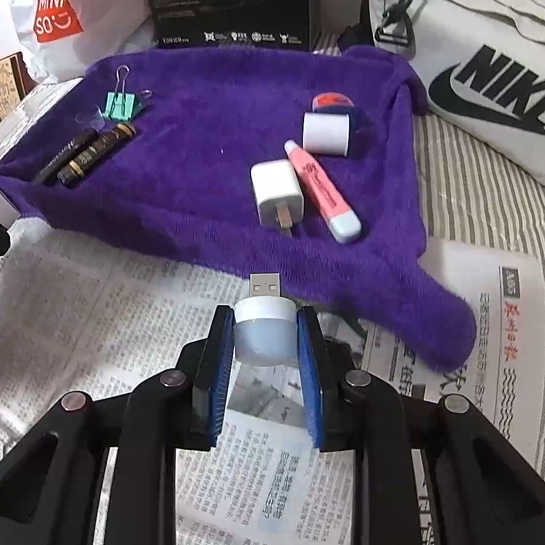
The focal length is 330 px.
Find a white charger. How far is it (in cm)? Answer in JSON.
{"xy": [277, 193], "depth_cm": 17.6}
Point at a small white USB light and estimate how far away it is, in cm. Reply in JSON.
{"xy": [262, 328], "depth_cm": 10.4}
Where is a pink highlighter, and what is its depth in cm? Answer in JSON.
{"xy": [322, 190], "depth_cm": 19.4}
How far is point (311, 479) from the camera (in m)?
0.116
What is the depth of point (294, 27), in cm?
32.0
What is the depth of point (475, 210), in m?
0.197
